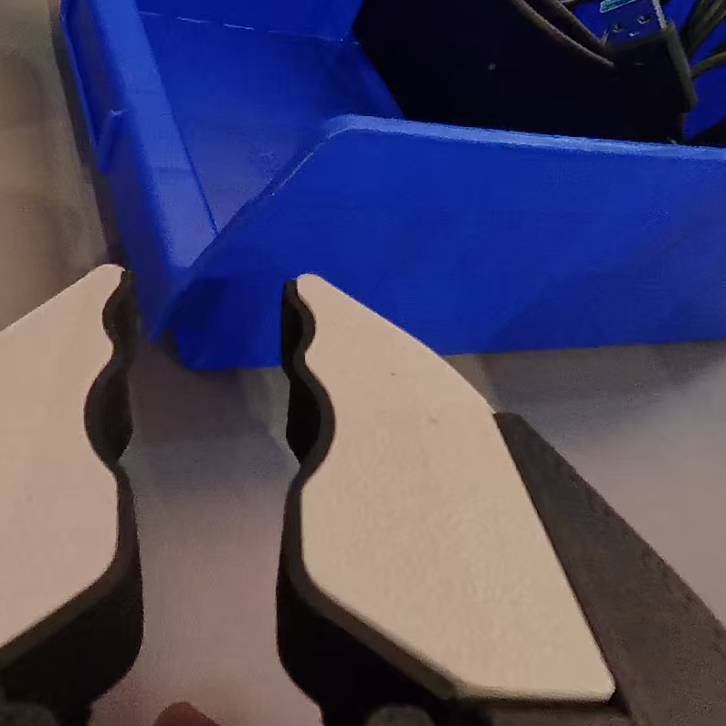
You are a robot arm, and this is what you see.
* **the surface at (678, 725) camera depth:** 7.0 centimeters.
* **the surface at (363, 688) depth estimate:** 7.4 centimeters.
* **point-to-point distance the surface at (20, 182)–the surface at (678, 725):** 22.1 centimeters.
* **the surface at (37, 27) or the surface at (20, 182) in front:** The surface at (20, 182).
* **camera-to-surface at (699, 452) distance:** 29.3 centimeters.
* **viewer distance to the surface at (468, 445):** 9.5 centimeters.
